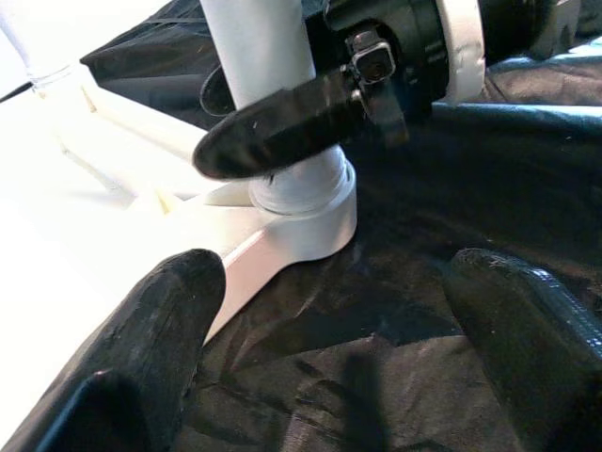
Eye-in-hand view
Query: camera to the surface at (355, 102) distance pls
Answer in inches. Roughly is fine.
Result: Approx. 5 in
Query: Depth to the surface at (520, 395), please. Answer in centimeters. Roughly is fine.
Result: Approx. 7 cm
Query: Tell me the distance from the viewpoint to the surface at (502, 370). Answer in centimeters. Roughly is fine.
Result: Approx. 8 cm
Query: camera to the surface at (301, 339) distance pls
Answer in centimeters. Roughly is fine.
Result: Approx. 17 cm
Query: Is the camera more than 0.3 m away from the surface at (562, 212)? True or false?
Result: False
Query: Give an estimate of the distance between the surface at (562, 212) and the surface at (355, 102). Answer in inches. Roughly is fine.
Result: Approx. 5 in
